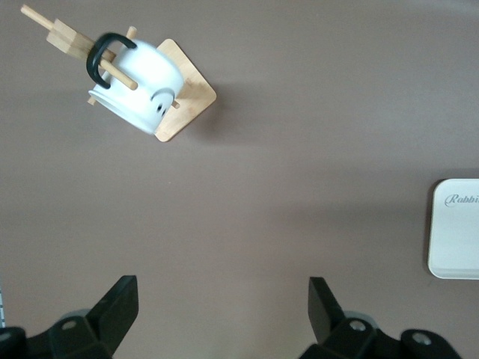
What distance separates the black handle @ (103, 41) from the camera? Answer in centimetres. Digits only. 31.5
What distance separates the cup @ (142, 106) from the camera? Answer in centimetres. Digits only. 35.1
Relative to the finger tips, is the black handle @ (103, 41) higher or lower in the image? higher
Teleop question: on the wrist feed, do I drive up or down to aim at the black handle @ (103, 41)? up
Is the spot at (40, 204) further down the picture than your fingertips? no
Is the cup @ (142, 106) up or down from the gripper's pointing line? up
